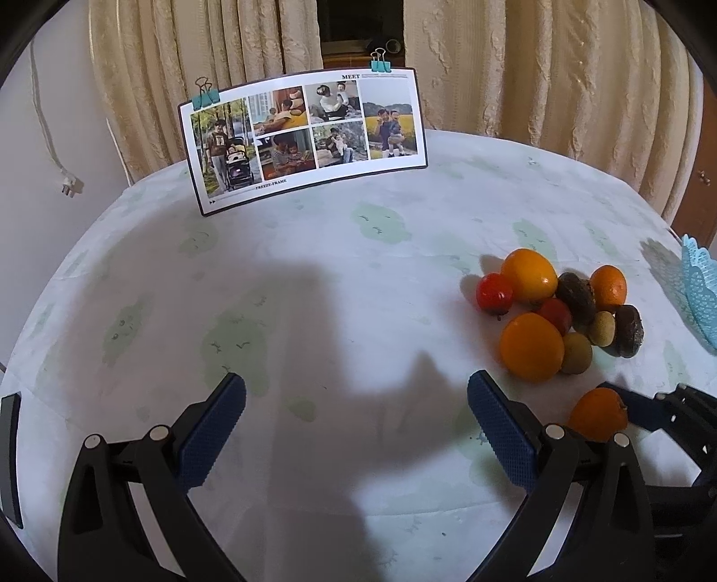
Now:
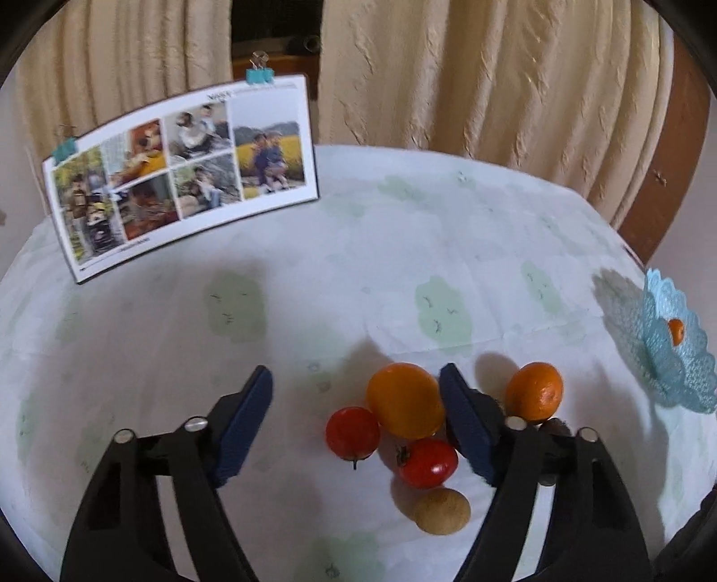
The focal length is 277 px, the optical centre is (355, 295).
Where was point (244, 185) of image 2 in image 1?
[371, 147]
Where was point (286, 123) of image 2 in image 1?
[402, 104]
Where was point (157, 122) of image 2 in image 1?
[299, 88]
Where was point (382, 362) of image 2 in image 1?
[499, 261]
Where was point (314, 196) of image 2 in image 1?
[423, 163]
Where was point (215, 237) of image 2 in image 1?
[347, 184]
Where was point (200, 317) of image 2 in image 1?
[352, 228]
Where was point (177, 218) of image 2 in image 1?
[314, 166]
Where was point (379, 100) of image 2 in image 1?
[455, 98]
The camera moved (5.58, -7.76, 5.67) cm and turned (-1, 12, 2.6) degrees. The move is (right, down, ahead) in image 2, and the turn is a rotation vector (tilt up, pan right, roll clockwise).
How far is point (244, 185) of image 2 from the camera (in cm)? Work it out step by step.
In image 1: (371, 147)
Lens distortion: too large to triangulate
Depth by eye ≈ 23.9 cm
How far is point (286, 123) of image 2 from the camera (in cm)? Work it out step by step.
In image 1: (402, 104)
Lens distortion: too large to triangulate
Depth by eye ≈ 22.8 cm
